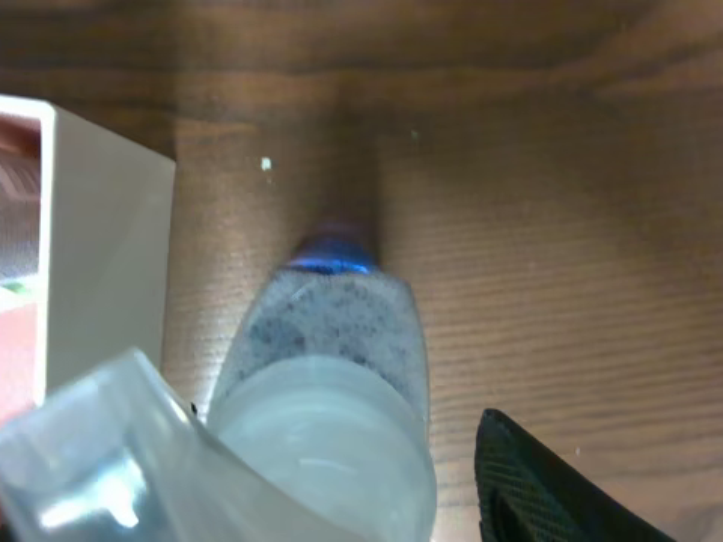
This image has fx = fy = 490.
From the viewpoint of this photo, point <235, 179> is 19 cm away.
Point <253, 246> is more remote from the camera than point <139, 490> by 13 cm.
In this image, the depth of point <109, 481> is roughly 6 cm.
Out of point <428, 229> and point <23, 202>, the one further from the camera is point <428, 229>.
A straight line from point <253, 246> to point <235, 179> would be 3 cm long.
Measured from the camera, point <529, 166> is 20 cm away.
